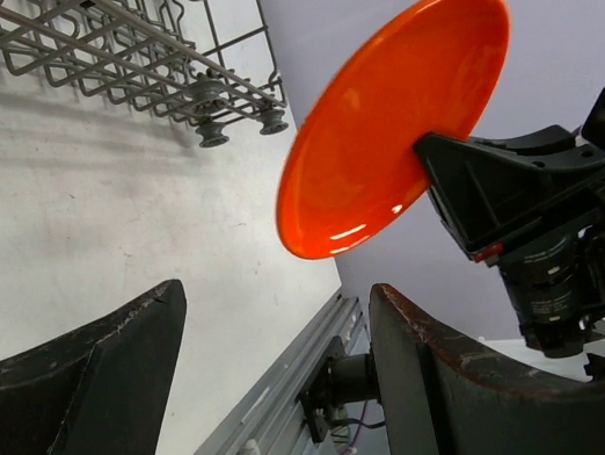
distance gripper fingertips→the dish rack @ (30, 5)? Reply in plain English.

Straight-line range from the fingertips to the dish rack @ (30, 5): 27.4 cm.

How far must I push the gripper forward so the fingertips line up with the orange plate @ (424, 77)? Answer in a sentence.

In the pointing direction, the distance still to close between the jaws and the orange plate @ (424, 77) is 12.7 cm.

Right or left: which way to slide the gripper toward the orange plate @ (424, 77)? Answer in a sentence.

To reach the orange plate @ (424, 77), the hand has to go right.

